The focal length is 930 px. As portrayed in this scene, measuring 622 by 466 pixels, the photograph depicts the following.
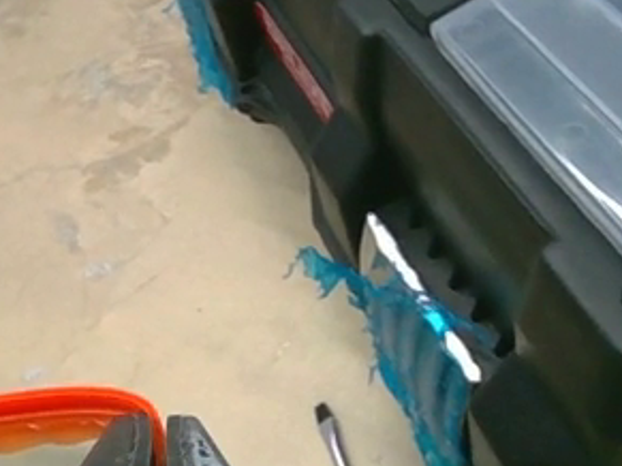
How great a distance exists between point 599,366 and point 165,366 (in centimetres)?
29.5

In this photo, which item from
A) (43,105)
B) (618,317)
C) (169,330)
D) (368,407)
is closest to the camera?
(618,317)

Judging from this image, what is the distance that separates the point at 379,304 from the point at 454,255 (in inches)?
1.45

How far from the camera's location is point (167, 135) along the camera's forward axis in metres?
0.544

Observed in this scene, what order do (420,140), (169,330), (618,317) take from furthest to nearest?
(169,330), (420,140), (618,317)

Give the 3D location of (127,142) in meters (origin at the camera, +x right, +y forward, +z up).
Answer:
(-0.112, 0.554, 0.055)

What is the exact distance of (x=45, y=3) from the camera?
66.0cm

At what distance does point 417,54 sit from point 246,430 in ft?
0.767

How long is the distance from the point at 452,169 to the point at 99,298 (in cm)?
29.5

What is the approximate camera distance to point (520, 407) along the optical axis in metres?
0.227

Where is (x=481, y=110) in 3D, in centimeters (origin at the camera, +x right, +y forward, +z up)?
(3.9, 22.6, 2.9)

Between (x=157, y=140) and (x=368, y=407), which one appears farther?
(x=157, y=140)

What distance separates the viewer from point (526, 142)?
21.4cm

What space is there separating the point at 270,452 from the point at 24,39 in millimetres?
376

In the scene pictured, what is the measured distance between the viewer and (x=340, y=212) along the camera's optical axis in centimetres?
29.8

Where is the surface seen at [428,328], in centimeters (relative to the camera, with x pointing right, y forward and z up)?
(3.1, 26.5, -2.6)

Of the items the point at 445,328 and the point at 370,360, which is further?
the point at 370,360

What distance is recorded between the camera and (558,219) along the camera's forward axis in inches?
7.97

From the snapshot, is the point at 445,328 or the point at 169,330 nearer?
the point at 445,328

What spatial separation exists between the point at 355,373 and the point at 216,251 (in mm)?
106

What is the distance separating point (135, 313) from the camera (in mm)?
477

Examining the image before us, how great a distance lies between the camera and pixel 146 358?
0.461 m

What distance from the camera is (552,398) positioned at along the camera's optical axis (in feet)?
0.711
